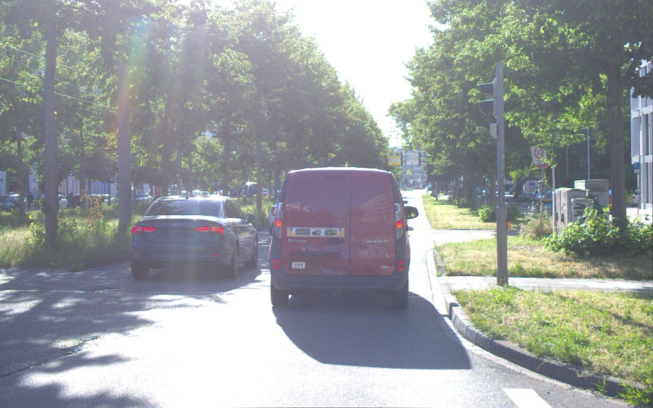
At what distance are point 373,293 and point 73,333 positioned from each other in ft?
11.8

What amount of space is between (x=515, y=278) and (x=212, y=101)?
677 inches

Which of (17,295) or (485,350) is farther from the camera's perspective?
(17,295)

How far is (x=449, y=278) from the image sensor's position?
19618mm

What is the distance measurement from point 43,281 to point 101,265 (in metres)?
3.51

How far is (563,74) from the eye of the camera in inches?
911

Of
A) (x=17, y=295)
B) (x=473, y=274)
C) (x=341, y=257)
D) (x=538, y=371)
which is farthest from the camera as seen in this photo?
(x=473, y=274)

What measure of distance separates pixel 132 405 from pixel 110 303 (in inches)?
279

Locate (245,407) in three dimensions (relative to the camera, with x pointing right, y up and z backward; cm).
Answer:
(-55, -144, -816)

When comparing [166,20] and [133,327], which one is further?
[166,20]

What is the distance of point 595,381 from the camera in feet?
30.2

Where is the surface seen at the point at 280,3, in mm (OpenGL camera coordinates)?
(-1979, 8699, -51922)

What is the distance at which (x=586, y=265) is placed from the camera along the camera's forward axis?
68.5 feet

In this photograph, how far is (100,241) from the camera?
23576 mm

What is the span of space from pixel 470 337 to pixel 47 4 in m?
14.2

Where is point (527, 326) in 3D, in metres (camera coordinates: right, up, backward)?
(2.09, -1.30, -11.99)

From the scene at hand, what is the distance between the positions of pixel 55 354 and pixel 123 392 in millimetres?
2031

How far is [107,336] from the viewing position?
38.6 ft

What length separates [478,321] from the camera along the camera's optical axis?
1270cm

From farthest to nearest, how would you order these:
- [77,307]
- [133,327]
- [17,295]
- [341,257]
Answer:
1. [17,295]
2. [77,307]
3. [341,257]
4. [133,327]

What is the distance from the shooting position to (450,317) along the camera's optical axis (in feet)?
45.9

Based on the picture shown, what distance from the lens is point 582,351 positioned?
9.87 metres

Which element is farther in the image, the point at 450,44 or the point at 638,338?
the point at 450,44
